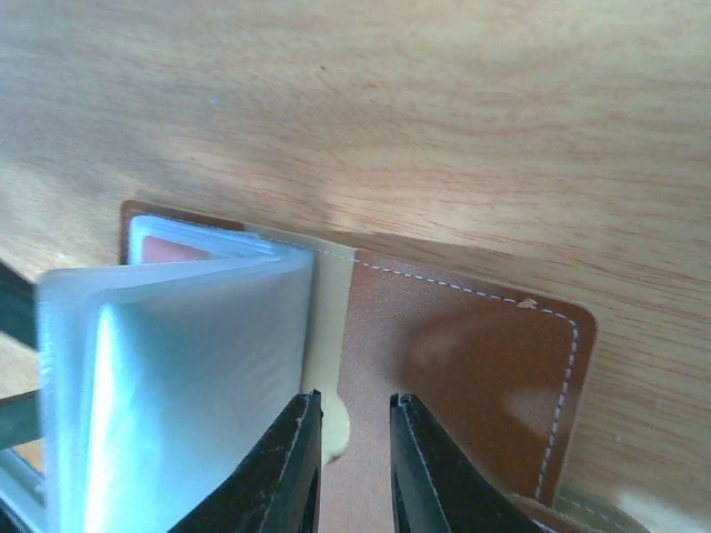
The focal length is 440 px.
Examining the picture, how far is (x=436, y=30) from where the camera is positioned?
104 millimetres

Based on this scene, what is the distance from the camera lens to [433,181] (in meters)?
0.109

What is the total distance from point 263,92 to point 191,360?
0.083 metres

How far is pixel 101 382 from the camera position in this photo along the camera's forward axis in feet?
0.247

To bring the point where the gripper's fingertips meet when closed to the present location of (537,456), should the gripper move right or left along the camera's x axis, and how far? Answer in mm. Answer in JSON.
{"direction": "right", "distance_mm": 44}

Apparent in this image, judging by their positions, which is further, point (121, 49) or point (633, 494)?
point (121, 49)

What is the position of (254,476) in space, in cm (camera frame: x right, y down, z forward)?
(-1.4, 3.0, 6.1)

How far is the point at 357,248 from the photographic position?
122 mm

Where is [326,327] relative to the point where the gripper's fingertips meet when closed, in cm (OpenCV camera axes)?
(-0.8, -1.5, 3.4)

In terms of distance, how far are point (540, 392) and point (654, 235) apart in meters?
0.042

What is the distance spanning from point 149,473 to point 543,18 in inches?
4.88

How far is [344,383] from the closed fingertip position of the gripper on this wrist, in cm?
3.3

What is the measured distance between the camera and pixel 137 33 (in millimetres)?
156

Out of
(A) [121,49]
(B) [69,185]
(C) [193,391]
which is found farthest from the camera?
(B) [69,185]

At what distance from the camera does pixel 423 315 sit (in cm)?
11.4

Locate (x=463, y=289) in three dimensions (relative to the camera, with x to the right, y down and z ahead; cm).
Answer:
(2.7, 0.6, 10.8)

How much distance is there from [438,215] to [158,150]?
0.107 metres

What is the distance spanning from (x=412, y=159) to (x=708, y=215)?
62 millimetres

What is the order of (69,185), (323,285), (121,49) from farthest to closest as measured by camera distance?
(69,185)
(121,49)
(323,285)

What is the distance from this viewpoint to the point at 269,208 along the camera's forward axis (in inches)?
5.31

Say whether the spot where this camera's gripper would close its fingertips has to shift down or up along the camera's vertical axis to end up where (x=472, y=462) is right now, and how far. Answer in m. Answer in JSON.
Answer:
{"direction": "down", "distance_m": 0.017}

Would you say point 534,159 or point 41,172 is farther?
point 41,172

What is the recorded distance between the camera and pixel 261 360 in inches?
4.34

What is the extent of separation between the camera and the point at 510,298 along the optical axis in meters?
0.103

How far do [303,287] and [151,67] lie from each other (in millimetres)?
101

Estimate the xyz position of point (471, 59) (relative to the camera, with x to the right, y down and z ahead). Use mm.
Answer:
(28, -48, 101)

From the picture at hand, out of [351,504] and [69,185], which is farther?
[69,185]
